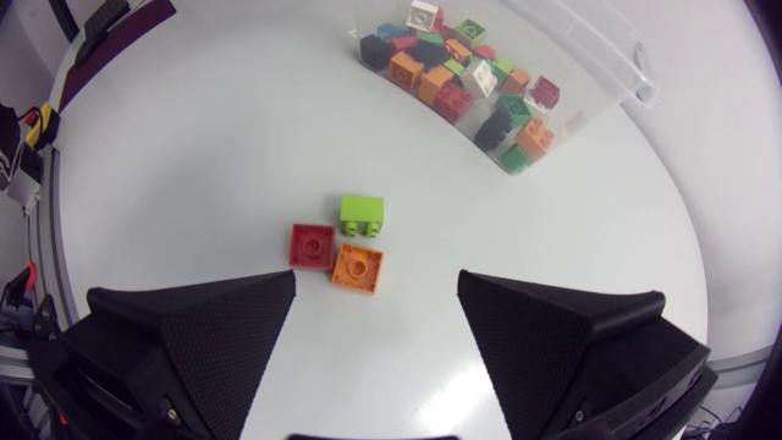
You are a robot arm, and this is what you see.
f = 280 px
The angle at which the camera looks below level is 70 degrees.
